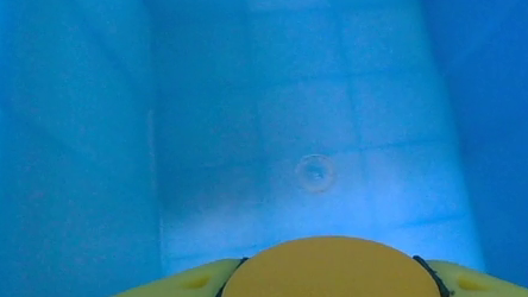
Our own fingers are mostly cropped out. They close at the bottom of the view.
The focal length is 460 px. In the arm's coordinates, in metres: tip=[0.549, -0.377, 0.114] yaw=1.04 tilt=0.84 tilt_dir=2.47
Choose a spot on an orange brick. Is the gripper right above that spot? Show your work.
Orange brick: pixel (324, 296)
Going straight down, the gripper lands at: (332, 285)
Offset right in the picture ≈ -0.005 m
Offset up in the picture ≈ -0.001 m
Picture right, in the arm's axes = (cos(yaw), sin(yaw)) = (cos(1.04), sin(1.04)) = (0.506, 0.862)
Picture up, in the arm's axes = (-sin(yaw), cos(yaw)) = (-0.862, 0.506)
Move = offset right × picture right + offset up × picture up = -0.005 × (0.506, 0.862) + (-0.001) × (-0.862, 0.506) = (-0.002, -0.005) m
New position = tip + move = (0.549, -0.377) + (-0.002, -0.005) = (0.547, -0.382) m
Distance to move = √((-0.002)² + (-0.005)²) = 0.005 m
Lined up (within 0.02 m)? 0.005 < 0.02, so yes
